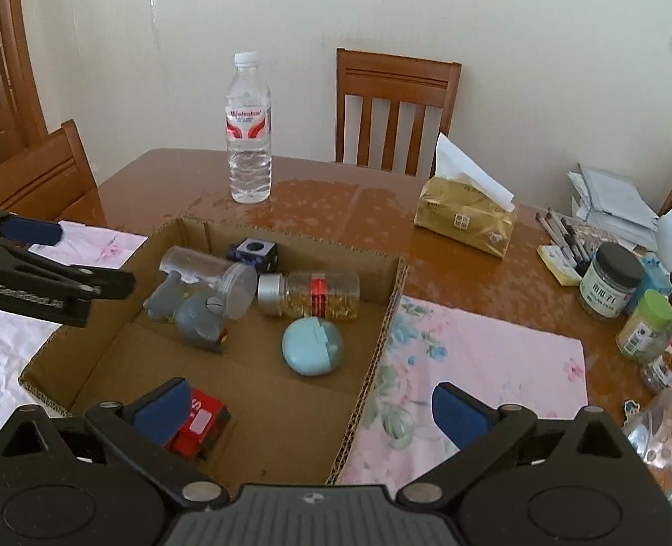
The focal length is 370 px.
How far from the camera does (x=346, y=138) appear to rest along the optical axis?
4.022 feet

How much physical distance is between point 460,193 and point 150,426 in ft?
1.53

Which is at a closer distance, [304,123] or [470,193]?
[470,193]

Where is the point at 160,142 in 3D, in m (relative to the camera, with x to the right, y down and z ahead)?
(-0.772, -0.595, 1.468)

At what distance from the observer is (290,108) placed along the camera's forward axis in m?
1.25

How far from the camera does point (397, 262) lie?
0.35 meters

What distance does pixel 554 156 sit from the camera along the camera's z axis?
1098 mm

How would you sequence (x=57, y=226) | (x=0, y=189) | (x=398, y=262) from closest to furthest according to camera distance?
(x=57, y=226)
(x=398, y=262)
(x=0, y=189)

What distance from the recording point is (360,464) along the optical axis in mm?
264

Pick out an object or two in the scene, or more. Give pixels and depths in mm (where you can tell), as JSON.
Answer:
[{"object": "pale blue round case", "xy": [311, 346], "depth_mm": 308}, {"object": "gold tissue pack", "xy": [466, 218], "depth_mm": 465}, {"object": "water bottle", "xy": [250, 127]}, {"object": "clear jar", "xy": [210, 273]}, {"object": "shallow cardboard box", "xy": [386, 313]}, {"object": "red pack", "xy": [197, 424], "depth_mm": 240}]

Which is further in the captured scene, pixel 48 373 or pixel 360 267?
pixel 360 267

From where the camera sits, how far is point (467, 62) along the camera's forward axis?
1.00 meters

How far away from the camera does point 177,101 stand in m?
1.32

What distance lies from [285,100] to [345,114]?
24.6 centimetres

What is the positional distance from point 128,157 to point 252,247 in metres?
1.59

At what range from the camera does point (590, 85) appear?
901mm

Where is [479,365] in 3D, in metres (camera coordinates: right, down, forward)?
(0.141, 0.088, 0.340)

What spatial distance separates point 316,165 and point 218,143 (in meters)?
0.94
